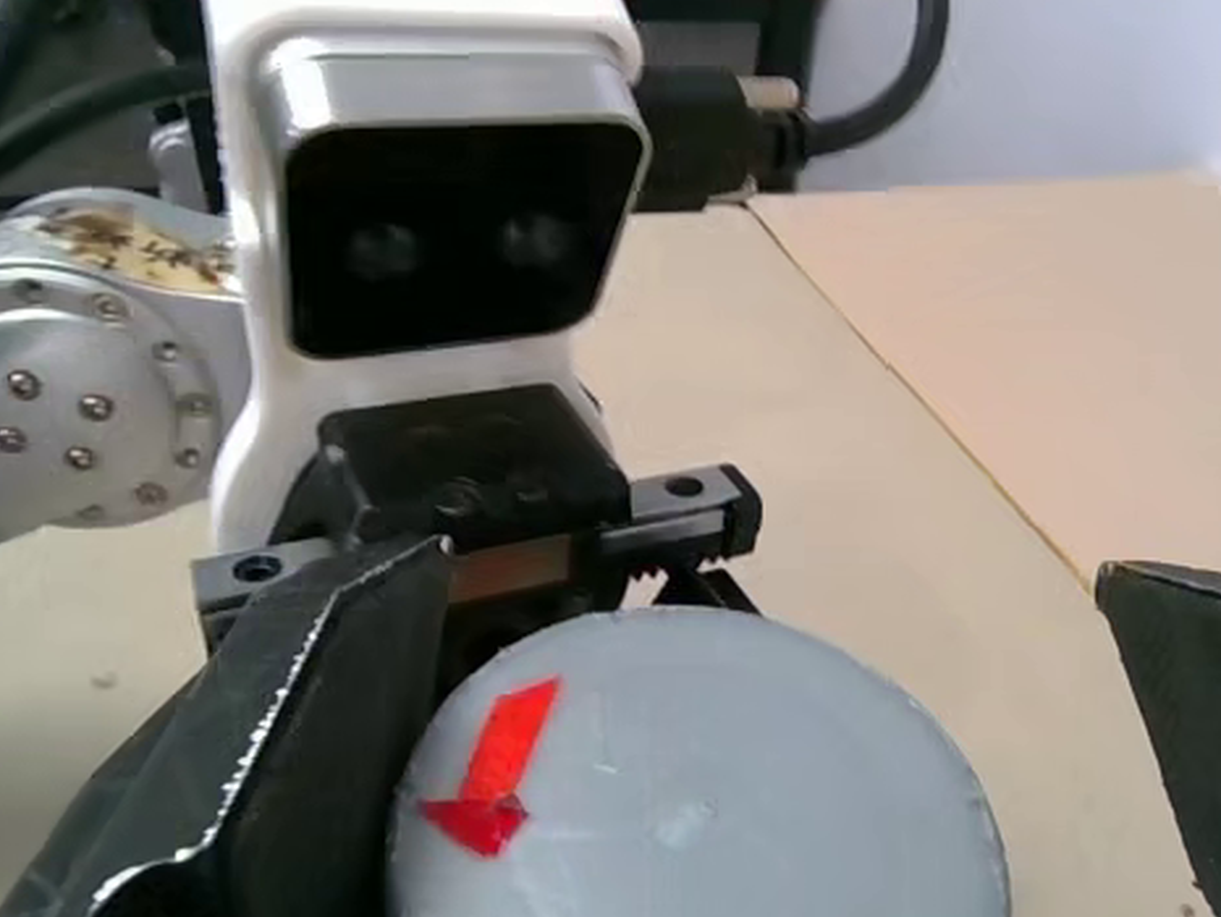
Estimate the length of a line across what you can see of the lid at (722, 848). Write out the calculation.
True size ~ 4.9 cm
Edges: (401, 788), (1006, 902)
Size in the image = sqrt((1006 - 401)**2 + (902 - 788)**2) = 616 px
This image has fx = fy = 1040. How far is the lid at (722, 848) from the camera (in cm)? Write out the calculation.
Depth = focal length * true size / size in the image = 1040 * 4.9 / 616 = 8.3 cm
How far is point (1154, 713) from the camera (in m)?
0.091
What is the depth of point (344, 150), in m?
0.107
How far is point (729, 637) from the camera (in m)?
0.096
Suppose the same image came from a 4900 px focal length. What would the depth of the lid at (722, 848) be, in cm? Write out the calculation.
Depth = focal length * true size / size in the image = 4900 * 4.9 / 616 = 39.0 cm
